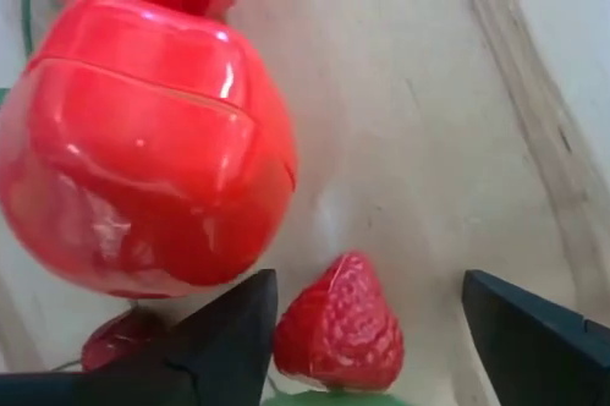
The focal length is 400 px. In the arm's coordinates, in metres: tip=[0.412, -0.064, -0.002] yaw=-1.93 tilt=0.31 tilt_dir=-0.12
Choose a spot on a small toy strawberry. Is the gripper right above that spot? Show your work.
Small toy strawberry: at (338, 324)
Where the gripper would land: (382, 286)
Error right in the picture ≈ -0.010 m
Error up in the picture ≈ -0.005 m
Picture right, in the arm's axes = (cos(yaw), sin(yaw)) = (cos(-1.93), sin(-1.93)) = (-0.352, -0.936)
Picture up, in the arm's axes = (-sin(yaw), cos(yaw)) = (0.936, -0.352)
Move = error right × picture right + error up × picture up = -0.010 × (-0.352, -0.936) + (-0.005) × (0.936, -0.352) = (-0.001, 0.011) m
Target = tip + move = (0.412, -0.064) + (-0.001, 0.011) = (0.411, -0.053) m
Distance to move = √((-0.001)² + 0.011²) = 0.011 m
Lined up (within 0.02 m)? 0.011 < 0.02, so yes
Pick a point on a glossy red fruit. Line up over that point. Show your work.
Glossy red fruit: at (138, 171)
Where the gripper would land: (382, 286)
Error right in the picture ≈ -0.035 m
Error up in the picture ≈ 0.027 m
Picture right, in the arm's axes = (cos(yaw), sin(yaw)) = (cos(-1.93), sin(-1.93)) = (-0.352, -0.936)
Picture up, in the arm's axes = (-sin(yaw), cos(yaw)) = (0.936, -0.352)
Move = error right × picture right + error up × picture up = -0.035 × (-0.352, -0.936) + 0.027 × (0.936, -0.352) = (0.038, 0.023) m
Target = tip + move = (0.412, -0.064) + (0.038, 0.023) = (0.450, -0.041) m
Distance to move = √(0.038² + 0.023²) = 0.044 m
Lined up to begin with (within 0.02 m)? 0.044 ≥ 0.02, so no
